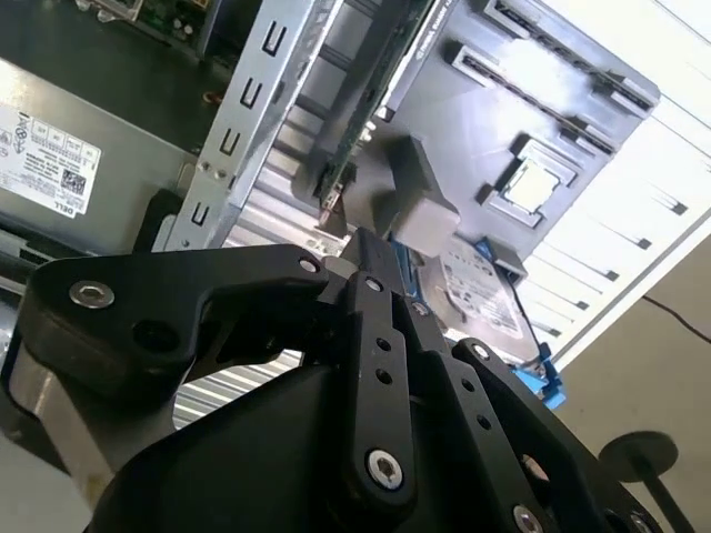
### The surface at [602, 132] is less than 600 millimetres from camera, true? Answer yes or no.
Yes

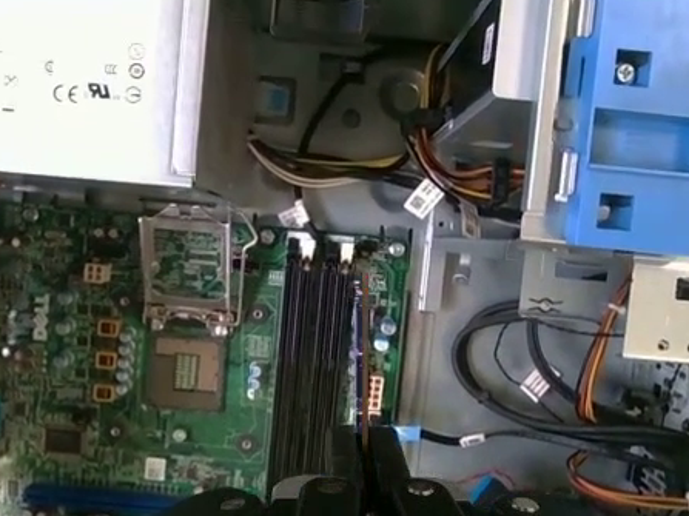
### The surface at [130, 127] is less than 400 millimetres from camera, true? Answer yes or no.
Yes

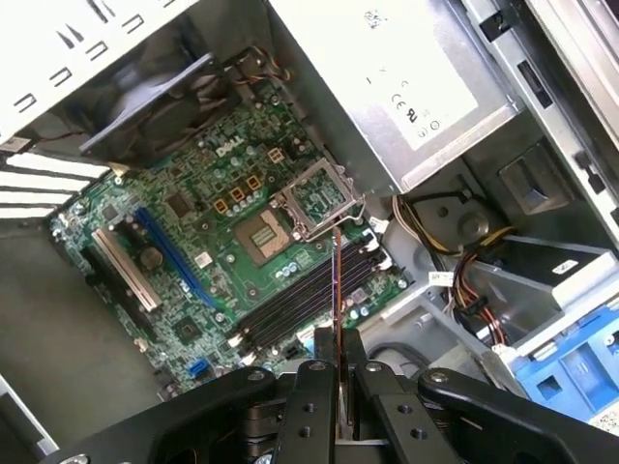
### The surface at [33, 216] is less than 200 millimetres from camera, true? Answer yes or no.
No

